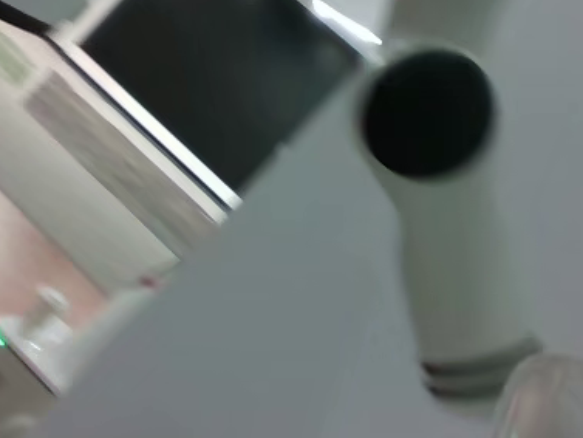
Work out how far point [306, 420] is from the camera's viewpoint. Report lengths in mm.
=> 703 millimetres
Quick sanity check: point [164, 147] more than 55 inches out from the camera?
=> yes
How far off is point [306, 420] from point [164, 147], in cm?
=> 237 centimetres
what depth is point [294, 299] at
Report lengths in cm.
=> 71 centimetres
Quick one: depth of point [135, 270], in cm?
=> 294 centimetres
